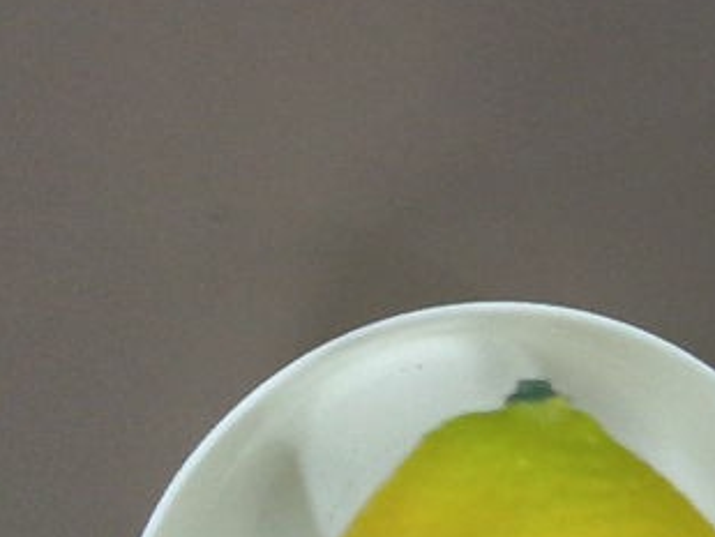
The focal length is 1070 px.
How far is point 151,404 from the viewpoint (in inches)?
8.75

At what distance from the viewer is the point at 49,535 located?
22.4 centimetres

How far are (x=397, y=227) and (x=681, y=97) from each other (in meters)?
0.064

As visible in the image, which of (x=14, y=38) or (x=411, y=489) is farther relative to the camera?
(x=14, y=38)

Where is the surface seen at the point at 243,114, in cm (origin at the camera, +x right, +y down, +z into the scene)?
(-2.3, -3.1, 21.8)

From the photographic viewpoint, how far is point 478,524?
18.3cm

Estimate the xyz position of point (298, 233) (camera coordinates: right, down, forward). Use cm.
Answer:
(-1.2, -0.7, 22.0)

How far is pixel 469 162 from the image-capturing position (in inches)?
8.56

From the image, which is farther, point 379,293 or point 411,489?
point 379,293

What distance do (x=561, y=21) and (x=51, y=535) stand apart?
0.146 meters

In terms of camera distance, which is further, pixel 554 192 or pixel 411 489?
pixel 554 192

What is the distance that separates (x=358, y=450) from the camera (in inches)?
8.24

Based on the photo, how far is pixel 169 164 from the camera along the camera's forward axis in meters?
0.219

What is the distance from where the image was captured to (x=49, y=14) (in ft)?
0.710

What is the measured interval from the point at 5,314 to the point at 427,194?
8.8 centimetres

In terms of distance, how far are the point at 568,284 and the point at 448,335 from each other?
0.094ft

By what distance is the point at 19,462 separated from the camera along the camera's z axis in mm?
223

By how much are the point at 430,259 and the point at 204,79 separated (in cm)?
5.9

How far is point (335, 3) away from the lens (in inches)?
8.50

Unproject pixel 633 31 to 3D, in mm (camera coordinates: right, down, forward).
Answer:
(56, -49, 213)

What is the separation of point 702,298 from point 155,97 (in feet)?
0.387
